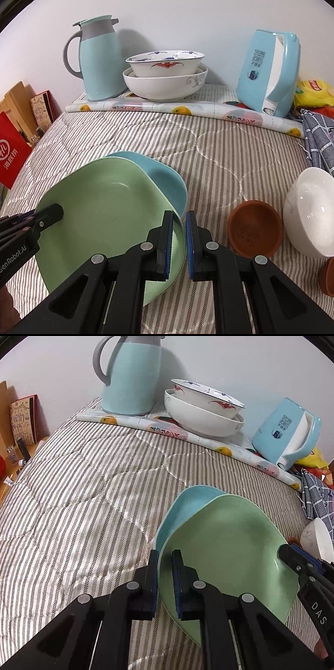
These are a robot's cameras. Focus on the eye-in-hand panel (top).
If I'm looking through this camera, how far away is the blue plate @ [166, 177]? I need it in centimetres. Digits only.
18.2

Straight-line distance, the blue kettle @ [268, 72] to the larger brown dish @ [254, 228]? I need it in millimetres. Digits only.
290

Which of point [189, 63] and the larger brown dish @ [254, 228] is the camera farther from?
point [189, 63]

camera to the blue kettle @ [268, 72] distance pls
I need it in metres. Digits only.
0.224

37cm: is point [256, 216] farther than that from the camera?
no

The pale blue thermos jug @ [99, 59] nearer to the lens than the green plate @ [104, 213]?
no

